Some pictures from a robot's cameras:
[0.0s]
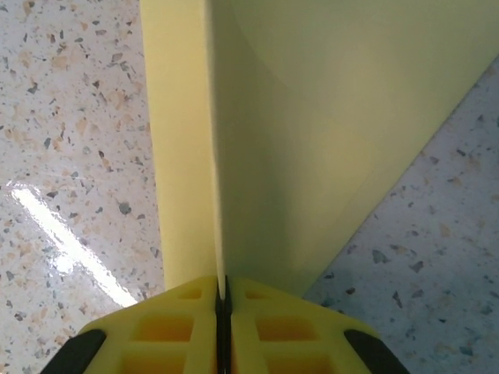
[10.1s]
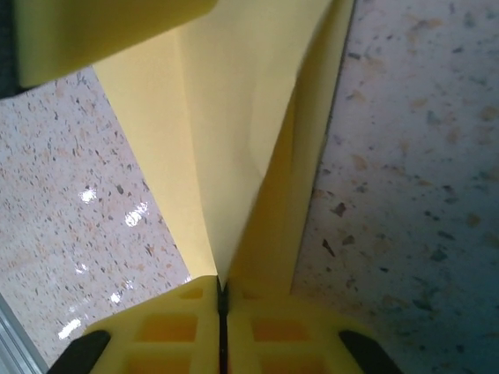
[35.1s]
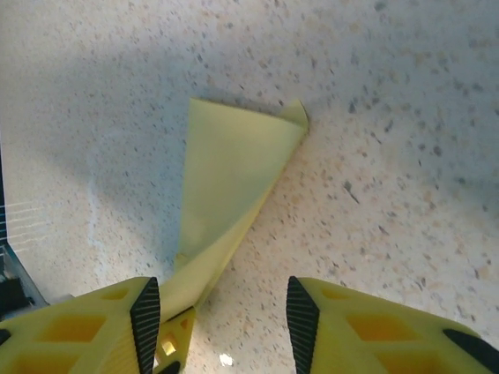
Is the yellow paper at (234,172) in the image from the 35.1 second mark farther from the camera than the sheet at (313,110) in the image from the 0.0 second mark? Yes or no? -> yes
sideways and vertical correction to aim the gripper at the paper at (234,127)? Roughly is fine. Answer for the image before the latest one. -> right by 0 centimeters, up by 4 centimeters
